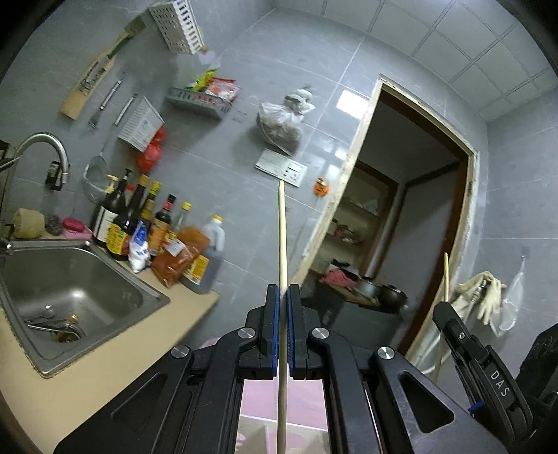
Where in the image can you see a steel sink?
(70,279)

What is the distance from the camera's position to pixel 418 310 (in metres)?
0.893

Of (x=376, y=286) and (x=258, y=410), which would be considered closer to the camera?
(x=258, y=410)

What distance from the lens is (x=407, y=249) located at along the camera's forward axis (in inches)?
59.01

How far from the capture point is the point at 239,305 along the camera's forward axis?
2.401 ft

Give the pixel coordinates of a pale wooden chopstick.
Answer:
(281, 231)

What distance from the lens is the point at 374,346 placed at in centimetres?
113.4

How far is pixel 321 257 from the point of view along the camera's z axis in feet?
6.847

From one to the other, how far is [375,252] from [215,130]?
179.0 cm

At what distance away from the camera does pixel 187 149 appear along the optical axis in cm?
72.9

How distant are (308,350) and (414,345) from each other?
1.078m

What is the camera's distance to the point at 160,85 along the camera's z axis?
560 millimetres

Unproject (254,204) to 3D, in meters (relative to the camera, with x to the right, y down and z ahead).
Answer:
(-0.091, -0.109, 0.737)

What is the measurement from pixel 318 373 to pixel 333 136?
32.95 inches

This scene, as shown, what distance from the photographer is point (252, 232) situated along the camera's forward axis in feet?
2.416

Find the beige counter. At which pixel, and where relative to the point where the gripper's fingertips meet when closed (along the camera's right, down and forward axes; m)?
(140, 349), offset (-0.234, 0.156, 0.134)

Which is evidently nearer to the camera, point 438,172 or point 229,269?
point 229,269

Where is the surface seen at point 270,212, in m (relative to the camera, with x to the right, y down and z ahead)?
(-0.035, -0.082, 0.740)

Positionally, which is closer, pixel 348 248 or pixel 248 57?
pixel 248 57

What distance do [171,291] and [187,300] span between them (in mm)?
56
